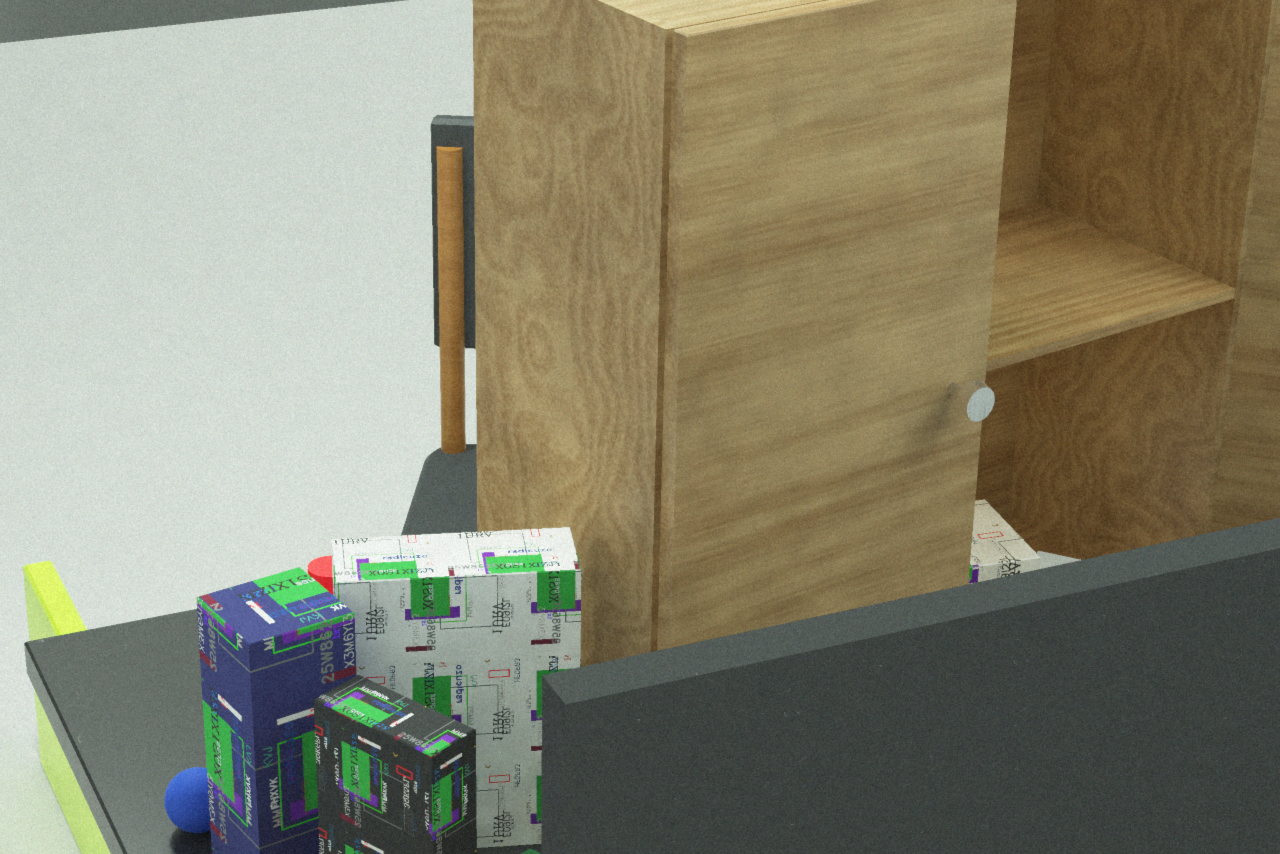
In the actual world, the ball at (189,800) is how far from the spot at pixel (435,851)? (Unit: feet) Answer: About 0.8 feet
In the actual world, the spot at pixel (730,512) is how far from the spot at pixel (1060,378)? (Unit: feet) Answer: About 1.7 feet
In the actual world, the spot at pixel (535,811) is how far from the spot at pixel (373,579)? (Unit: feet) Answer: About 0.7 feet
